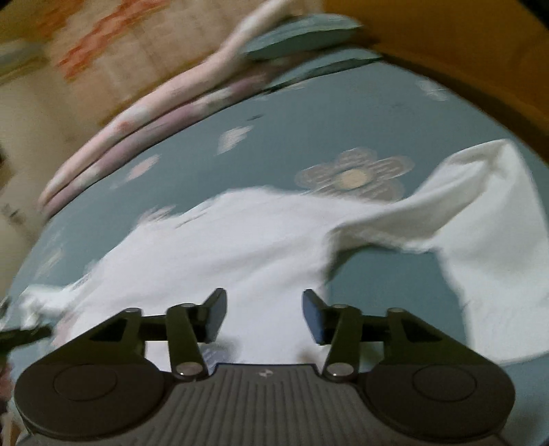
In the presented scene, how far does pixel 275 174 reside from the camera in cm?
42.1

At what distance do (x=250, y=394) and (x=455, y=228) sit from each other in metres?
0.23

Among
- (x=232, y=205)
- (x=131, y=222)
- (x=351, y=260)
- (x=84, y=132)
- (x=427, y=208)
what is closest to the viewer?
(x=427, y=208)

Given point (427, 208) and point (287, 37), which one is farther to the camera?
point (287, 37)

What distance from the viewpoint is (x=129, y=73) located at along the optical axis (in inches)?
73.86

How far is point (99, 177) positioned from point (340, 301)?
1293 millimetres

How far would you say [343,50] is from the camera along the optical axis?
724mm

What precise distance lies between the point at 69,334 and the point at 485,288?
630 millimetres

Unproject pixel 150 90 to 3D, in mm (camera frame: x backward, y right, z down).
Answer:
(-2066, -1176, -1449)

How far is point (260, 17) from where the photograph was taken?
2.117 ft

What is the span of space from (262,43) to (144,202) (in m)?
0.66

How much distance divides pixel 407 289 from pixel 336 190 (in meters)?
0.17

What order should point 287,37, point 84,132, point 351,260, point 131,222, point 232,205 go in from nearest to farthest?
1. point 351,260
2. point 232,205
3. point 131,222
4. point 287,37
5. point 84,132

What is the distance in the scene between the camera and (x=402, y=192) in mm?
284

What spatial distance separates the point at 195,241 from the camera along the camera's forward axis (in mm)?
377

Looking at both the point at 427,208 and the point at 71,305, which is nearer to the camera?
the point at 427,208

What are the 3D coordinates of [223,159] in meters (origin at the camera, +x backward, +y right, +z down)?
(-0.544, -0.100, -0.168)

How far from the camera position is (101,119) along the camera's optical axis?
2225 mm

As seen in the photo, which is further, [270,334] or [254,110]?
[254,110]

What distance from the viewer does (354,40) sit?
70.7cm

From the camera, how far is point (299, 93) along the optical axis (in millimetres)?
681

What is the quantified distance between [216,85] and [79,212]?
78.6cm

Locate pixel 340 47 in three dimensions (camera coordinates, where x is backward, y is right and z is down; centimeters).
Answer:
(-73.3, 26.8, -69.5)
